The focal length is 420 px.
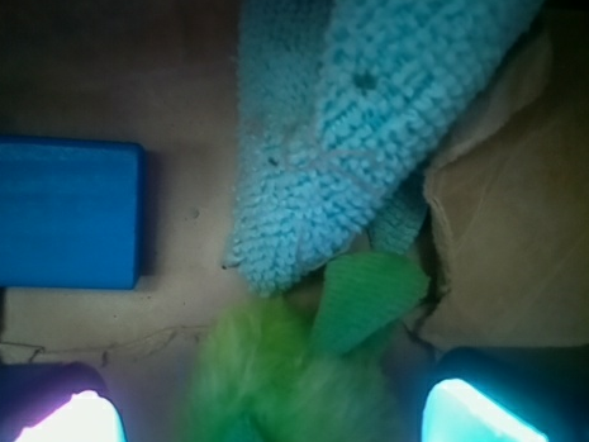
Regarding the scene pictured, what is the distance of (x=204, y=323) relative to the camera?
0.320 feet

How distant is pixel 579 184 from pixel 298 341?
0.074m

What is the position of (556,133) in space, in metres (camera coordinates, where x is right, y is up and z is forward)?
(0.057, 0.019, 0.094)

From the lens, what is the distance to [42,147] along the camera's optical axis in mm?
78

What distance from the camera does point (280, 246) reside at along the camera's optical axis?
2.99 inches

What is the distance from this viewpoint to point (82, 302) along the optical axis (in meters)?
0.094

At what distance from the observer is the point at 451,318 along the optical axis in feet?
0.312

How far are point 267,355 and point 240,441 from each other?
0.014 meters

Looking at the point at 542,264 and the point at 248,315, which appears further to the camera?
the point at 542,264

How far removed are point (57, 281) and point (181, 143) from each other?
4.3 cm

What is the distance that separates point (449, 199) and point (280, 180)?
3.8cm

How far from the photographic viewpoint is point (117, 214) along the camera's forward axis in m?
0.081

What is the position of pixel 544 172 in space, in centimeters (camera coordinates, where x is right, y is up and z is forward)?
(5.5, 1.1, 9.4)

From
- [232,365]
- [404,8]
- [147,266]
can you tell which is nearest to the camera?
[404,8]

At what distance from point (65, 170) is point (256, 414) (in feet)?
0.193

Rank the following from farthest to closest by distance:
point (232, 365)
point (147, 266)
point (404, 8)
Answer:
point (147, 266) → point (232, 365) → point (404, 8)

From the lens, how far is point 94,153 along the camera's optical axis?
0.263ft

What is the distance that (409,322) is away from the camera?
0.318 feet

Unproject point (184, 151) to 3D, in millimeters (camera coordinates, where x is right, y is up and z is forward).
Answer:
(-26, 17, 100)

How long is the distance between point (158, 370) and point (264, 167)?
0.185 ft

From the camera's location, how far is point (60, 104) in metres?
0.097

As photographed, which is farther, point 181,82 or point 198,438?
point 181,82

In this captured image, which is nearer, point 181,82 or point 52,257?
point 52,257
